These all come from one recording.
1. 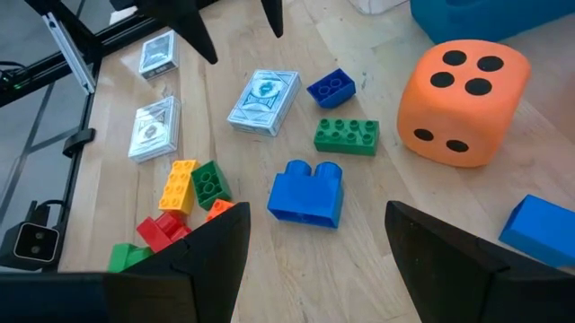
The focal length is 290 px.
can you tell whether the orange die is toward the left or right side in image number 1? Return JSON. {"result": "right"}
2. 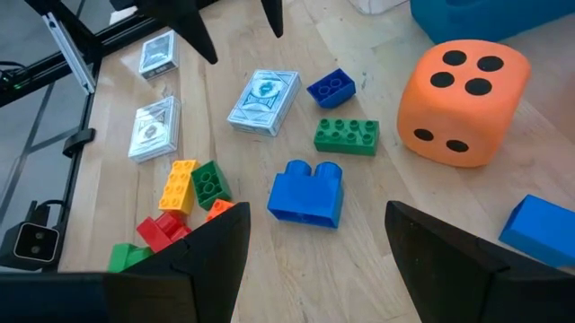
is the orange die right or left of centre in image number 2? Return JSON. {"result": "right"}
